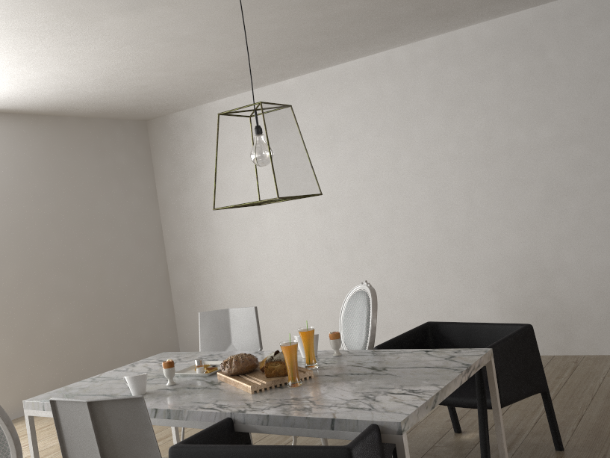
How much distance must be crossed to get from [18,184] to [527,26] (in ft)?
13.1

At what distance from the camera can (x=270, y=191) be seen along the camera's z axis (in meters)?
5.80

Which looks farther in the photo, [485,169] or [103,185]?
[103,185]

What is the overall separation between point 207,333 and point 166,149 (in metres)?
3.07

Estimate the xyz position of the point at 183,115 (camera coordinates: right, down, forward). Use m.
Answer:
(-1.16, -1.08, 6.25)

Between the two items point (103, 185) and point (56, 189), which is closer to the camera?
point (56, 189)

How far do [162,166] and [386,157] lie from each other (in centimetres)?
240

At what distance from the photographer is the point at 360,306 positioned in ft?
10.9

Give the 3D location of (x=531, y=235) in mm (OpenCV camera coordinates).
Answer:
(1573, 46, 4668)

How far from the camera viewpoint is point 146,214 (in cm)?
637

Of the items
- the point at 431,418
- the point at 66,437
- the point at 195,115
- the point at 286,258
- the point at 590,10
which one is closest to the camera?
the point at 66,437

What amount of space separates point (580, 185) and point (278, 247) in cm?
250

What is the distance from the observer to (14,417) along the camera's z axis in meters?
4.98

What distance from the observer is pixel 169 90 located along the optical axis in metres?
5.33

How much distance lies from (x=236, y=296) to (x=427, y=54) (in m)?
2.72

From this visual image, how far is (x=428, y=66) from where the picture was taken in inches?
195

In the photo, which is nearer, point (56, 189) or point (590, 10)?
point (590, 10)

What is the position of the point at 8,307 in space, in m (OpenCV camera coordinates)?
(-2.29, 0.61, 5.04)

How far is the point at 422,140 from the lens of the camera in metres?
5.02

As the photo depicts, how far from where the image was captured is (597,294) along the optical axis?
4.48m

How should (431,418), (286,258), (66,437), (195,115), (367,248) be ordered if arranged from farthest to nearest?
(195,115) > (286,258) > (367,248) > (431,418) > (66,437)

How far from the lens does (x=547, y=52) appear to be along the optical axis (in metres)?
4.50

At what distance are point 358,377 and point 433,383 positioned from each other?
1.03 feet
